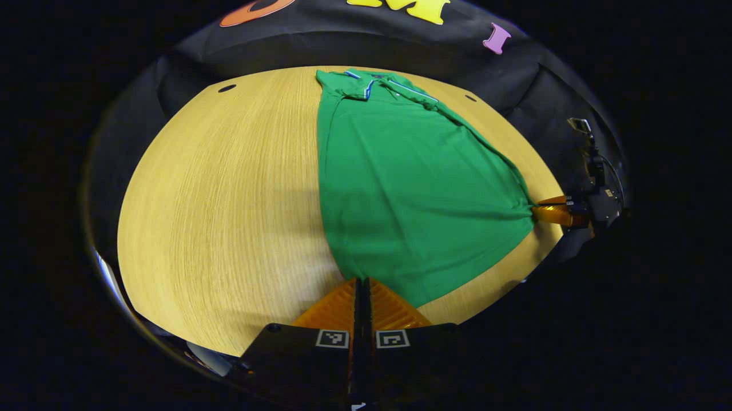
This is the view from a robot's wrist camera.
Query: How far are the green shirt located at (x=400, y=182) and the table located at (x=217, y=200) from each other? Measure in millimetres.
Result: Close to 196 millimetres.
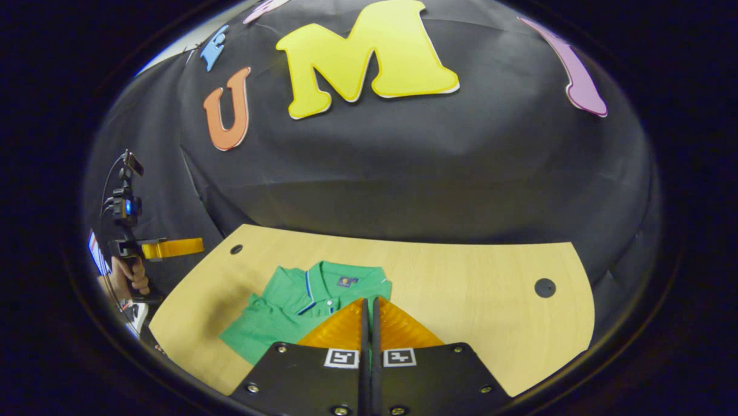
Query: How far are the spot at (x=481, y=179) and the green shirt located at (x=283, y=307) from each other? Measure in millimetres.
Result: Close to 472 millimetres.
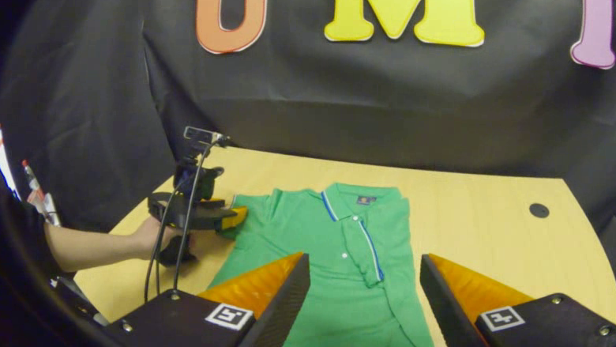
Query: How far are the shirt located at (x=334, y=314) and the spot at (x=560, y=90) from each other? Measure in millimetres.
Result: Close to 682 millimetres.
